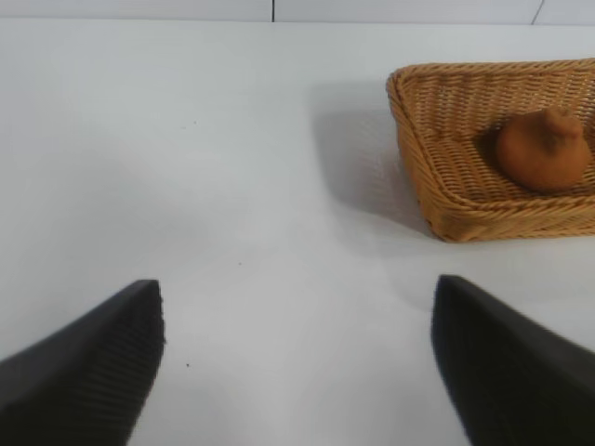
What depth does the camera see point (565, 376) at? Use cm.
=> Point (565, 376) lies at roughly 7.2 cm from the camera.
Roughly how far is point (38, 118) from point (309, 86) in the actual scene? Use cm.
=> A string stretched from point (38, 118) to point (309, 86) would measure 30.4 cm.
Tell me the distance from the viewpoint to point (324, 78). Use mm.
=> Along the camera's viewing axis, point (324, 78) is 601 mm out.
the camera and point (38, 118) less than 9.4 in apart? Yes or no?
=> No.
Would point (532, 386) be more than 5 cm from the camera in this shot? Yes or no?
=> Yes.
